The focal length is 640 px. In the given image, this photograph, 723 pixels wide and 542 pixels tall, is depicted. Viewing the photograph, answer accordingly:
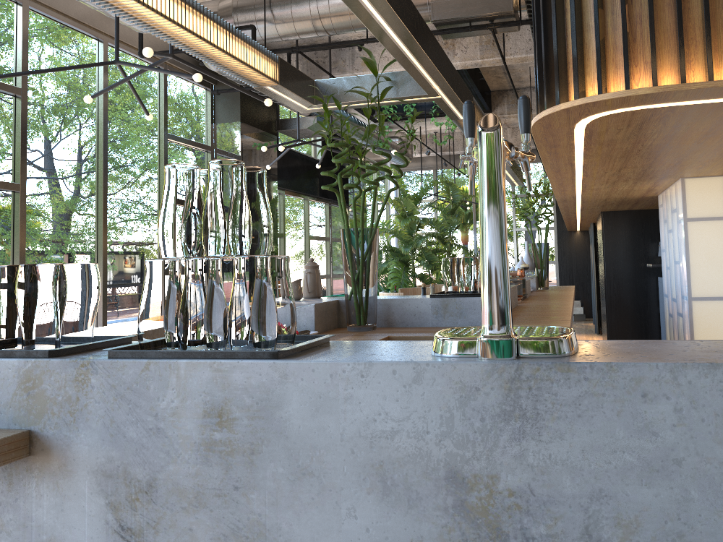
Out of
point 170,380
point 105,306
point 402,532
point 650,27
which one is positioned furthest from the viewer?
point 105,306

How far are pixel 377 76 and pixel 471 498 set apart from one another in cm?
282

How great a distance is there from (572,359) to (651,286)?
26.6ft

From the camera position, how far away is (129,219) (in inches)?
275

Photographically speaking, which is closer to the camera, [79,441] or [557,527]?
[557,527]

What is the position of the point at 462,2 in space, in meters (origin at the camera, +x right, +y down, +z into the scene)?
(0.79, -2.14, 4.92)

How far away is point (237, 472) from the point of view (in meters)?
1.33

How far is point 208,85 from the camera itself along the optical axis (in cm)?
830

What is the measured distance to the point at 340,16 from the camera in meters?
5.60

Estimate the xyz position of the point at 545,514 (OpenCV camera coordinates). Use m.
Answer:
(0.32, 0.43, 1.14)

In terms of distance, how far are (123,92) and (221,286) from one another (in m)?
6.19

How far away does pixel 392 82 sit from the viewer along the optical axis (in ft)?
11.6

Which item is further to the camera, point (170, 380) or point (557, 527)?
point (170, 380)

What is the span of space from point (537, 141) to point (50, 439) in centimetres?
271

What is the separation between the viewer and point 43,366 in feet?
4.86

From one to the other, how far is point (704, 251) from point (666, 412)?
460 centimetres

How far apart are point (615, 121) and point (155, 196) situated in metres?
5.69

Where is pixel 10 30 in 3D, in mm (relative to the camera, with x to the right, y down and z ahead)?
(-2964, -2040, 5577)

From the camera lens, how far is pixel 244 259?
1.37 metres

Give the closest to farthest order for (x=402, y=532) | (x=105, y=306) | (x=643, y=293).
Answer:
(x=402, y=532) → (x=105, y=306) → (x=643, y=293)

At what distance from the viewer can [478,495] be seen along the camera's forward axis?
117cm

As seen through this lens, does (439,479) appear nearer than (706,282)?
Yes

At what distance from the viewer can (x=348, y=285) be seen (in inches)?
128
